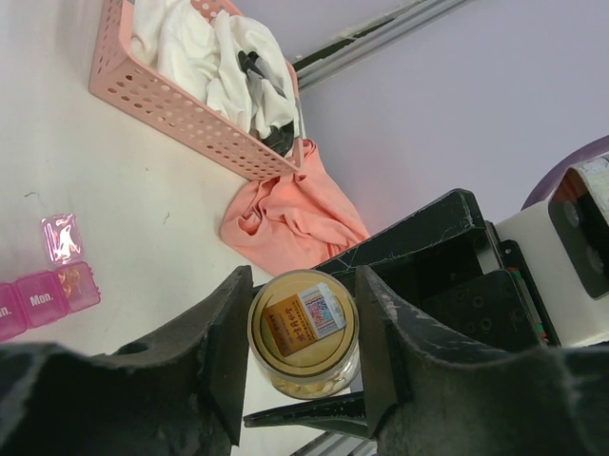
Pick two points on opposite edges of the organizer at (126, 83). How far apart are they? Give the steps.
Physical size ~ 26.9 cm
Edges: (98, 35), (270, 177)
Apparent size = sqrt((270 - 98)**2 + (177 - 35)**2) = 223 px
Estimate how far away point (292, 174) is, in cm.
59.9
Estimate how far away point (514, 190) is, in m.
0.627
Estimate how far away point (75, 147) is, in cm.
35.5
